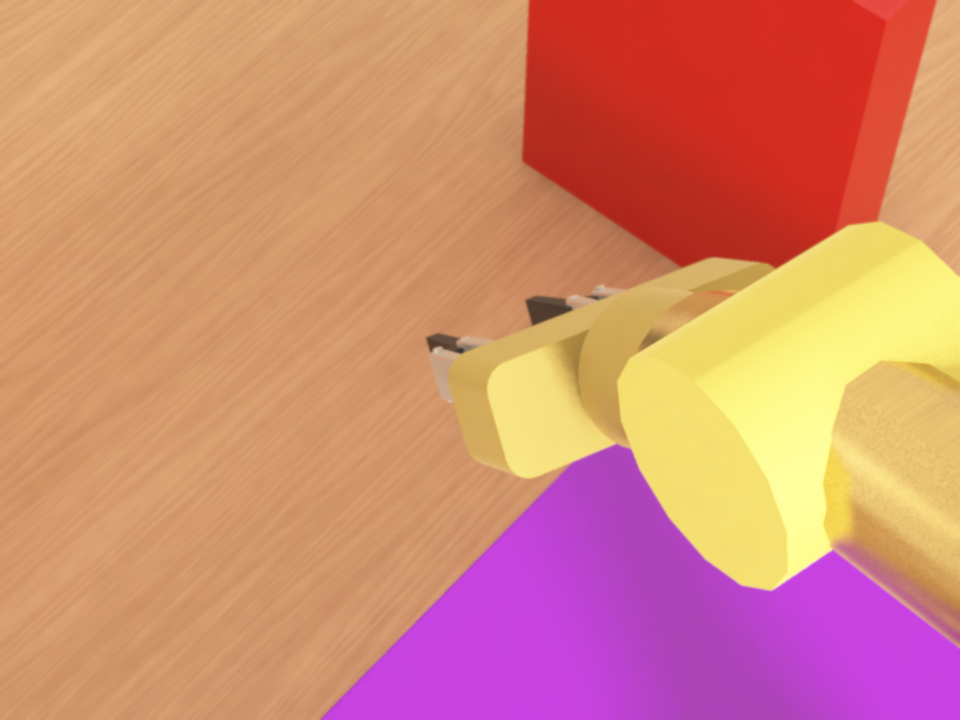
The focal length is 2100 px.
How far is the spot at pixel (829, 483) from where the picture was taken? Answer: Depth: 0.7 metres.
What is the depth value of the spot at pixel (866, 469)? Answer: Depth: 0.7 metres.
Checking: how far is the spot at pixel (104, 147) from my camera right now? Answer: That's 2.4 metres.
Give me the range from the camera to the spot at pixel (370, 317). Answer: 2.3 metres or so.
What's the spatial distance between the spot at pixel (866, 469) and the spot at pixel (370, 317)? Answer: I'd say 1.6 metres.
